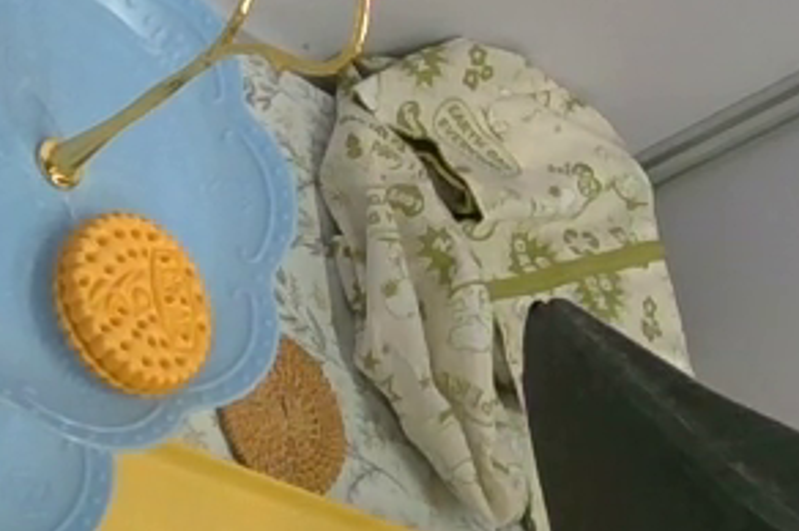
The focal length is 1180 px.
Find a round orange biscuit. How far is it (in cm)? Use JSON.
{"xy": [129, 291], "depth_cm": 29.9}
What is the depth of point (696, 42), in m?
0.934
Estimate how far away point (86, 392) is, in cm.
28.7
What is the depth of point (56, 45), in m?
0.328
